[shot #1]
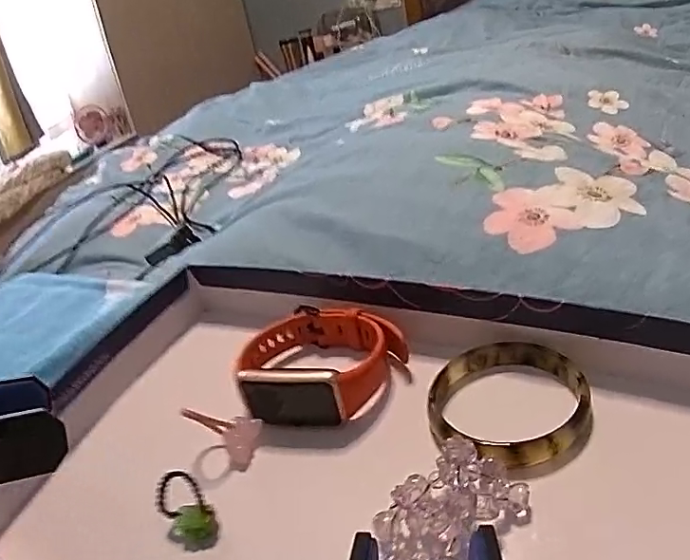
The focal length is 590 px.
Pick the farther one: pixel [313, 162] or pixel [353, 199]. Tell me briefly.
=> Looks like pixel [313, 162].
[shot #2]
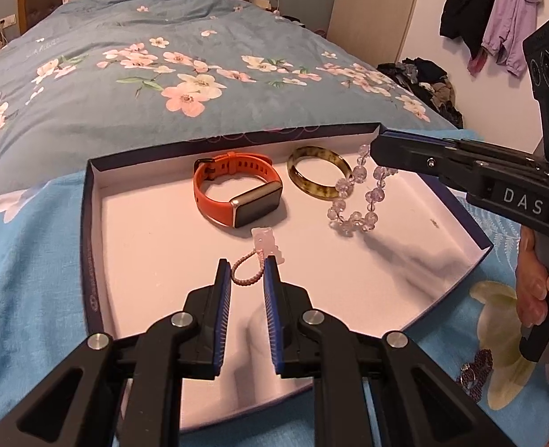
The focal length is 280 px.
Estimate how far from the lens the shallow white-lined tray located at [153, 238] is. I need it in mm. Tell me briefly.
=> About 174 mm from the camera.
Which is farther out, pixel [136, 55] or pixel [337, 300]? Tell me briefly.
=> Pixel [136, 55] is the more distant one.
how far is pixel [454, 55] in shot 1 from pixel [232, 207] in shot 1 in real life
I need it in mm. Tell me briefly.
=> About 551 mm apart.
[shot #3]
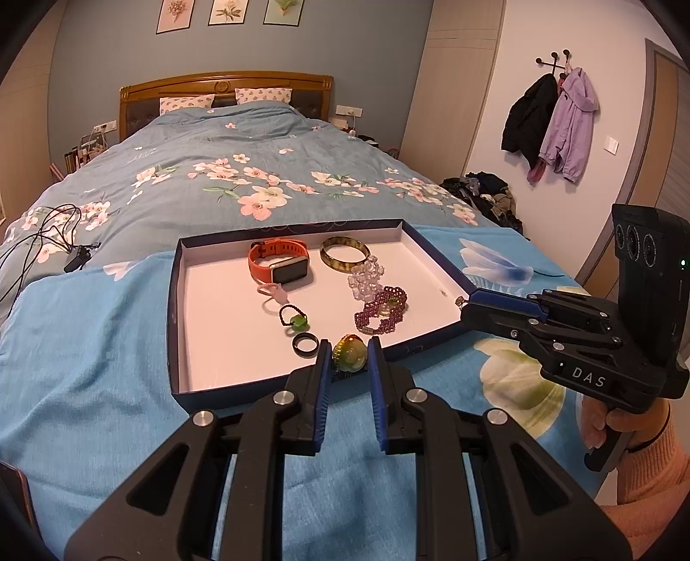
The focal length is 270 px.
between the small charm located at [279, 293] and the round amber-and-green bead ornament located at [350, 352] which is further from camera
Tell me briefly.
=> My answer is the small charm.
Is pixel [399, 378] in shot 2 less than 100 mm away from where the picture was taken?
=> yes
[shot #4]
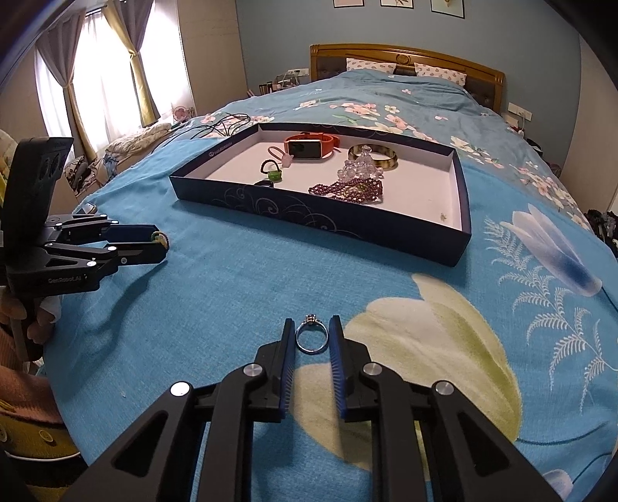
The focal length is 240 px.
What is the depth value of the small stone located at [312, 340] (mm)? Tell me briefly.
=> The small stone located at [312, 340] sits about 126 mm away.
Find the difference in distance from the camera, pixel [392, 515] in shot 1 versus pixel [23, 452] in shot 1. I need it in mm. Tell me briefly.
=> Just about 34 mm.
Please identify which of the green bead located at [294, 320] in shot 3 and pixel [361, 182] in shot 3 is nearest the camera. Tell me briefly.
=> That would be the green bead located at [294, 320] in shot 3.
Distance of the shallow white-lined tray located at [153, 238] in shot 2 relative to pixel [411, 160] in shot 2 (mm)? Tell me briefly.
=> approx 168 mm
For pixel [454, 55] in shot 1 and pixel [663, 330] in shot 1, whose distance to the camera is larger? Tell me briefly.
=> Looks like pixel [454, 55] in shot 1.
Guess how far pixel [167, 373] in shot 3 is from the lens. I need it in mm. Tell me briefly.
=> 162 mm or so.
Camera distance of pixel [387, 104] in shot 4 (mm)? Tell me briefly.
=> Approximately 740 mm.
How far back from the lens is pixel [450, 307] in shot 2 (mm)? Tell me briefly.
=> The camera is 183 mm from pixel [450, 307] in shot 2.
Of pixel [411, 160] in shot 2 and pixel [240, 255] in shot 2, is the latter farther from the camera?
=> yes
